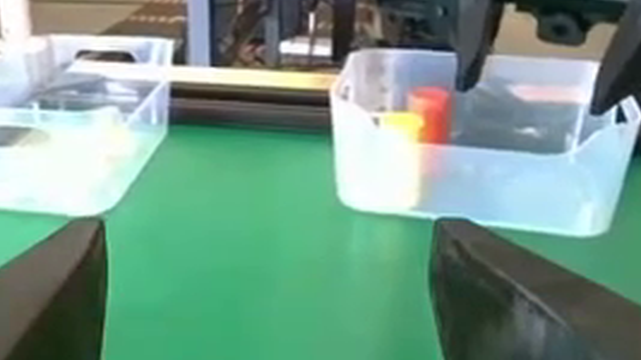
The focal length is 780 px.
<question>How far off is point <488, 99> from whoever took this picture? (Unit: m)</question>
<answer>Roughly 0.648m.</answer>
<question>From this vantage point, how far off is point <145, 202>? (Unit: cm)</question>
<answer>Roughly 55.7cm.</answer>
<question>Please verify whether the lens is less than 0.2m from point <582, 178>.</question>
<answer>No.</answer>
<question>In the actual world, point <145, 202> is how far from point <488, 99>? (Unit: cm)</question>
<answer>Roughly 28.8cm.</answer>
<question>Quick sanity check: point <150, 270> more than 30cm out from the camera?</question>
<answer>Yes.</answer>
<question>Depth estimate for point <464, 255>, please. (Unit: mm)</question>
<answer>Roughly 99mm.</answer>
